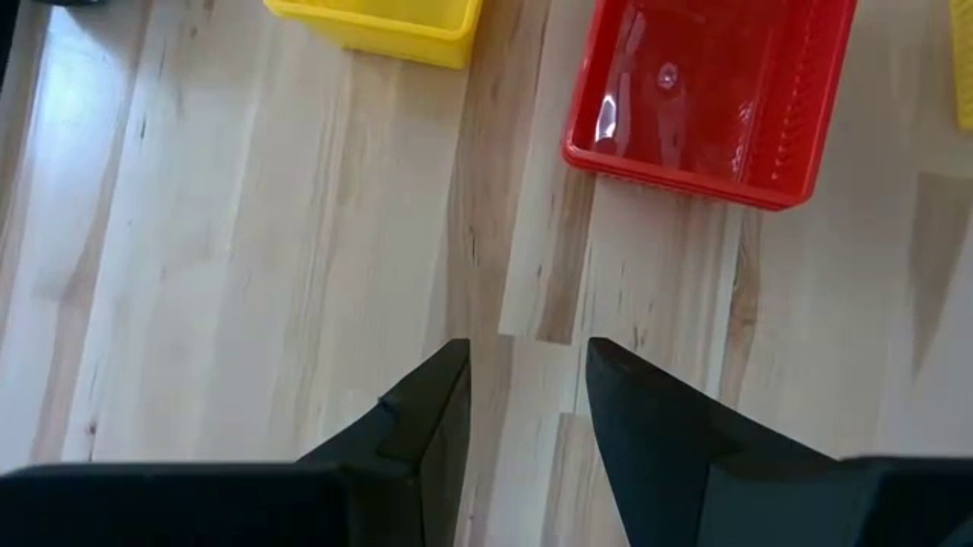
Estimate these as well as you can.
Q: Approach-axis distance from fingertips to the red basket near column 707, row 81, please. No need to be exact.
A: Approximately 9 in
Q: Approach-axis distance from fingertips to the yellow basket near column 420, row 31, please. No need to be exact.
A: Approximately 7 in
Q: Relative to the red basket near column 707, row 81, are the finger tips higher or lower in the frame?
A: Lower
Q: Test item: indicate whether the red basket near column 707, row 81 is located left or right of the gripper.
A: Right
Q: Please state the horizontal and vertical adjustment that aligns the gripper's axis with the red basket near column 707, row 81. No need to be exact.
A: 5 in right; 3 in up
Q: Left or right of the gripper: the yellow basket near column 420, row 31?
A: Left
